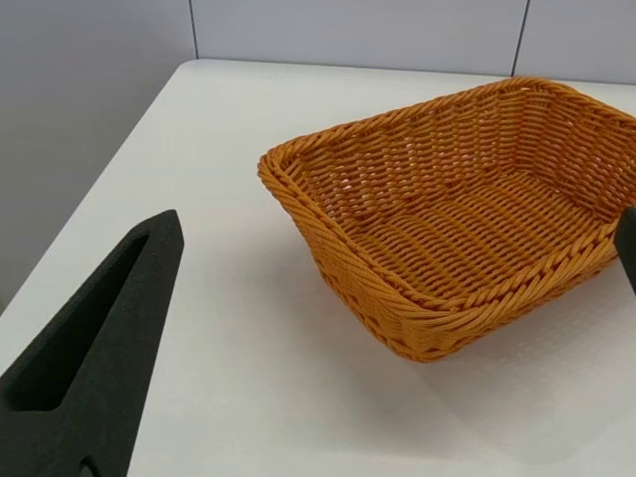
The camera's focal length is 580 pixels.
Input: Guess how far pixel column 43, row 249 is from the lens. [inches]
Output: Approximately 39.3 in
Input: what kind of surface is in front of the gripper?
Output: it's a smooth, plain white tabletop.
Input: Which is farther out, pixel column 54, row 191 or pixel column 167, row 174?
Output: Pixel column 54, row 191
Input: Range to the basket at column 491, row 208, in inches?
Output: Approximately 19.2 in
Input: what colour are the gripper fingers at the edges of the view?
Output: the gripper fingers are black.
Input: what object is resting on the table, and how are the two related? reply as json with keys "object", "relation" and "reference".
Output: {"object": "basket", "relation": "on", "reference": "table"}
